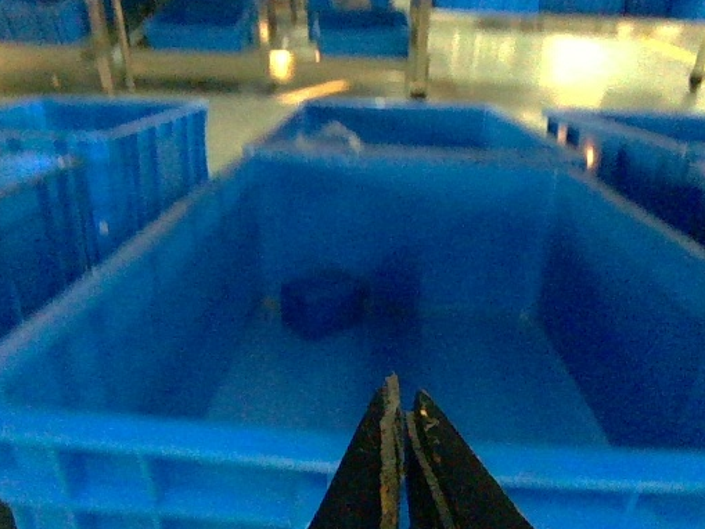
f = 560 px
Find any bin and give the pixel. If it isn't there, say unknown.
x=81, y=355
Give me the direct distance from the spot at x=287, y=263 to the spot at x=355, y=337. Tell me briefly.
Best guess: 11.1 cm.
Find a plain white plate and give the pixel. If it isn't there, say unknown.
unknown
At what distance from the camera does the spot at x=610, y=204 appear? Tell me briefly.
About 42.5 cm.
